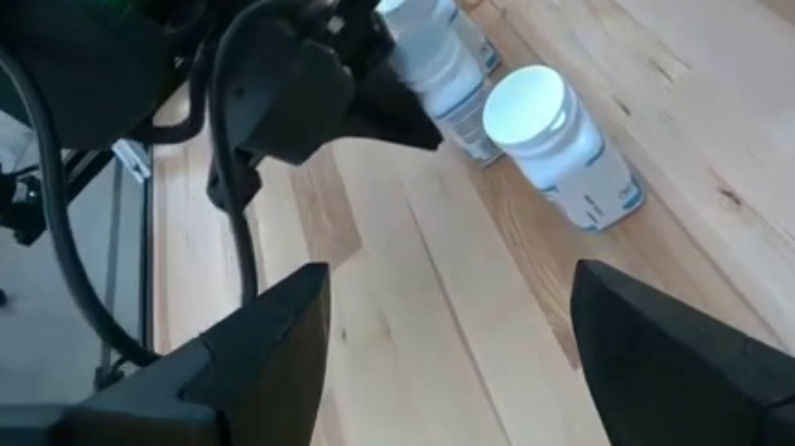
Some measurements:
Suppose an object were set at the exact midpoint of the small white-capped bottle near [421, 13] and the chunky white bottle near [541, 126]. Would it show up left of the small white-capped bottle near [421, 13] in the image?
Answer:
No
Which would be the incorrect pick if the instruction was 'take the one on the right in this view', the chunky white bottle near [541, 126] or the small white-capped bottle near [421, 13]?
Answer:
The small white-capped bottle
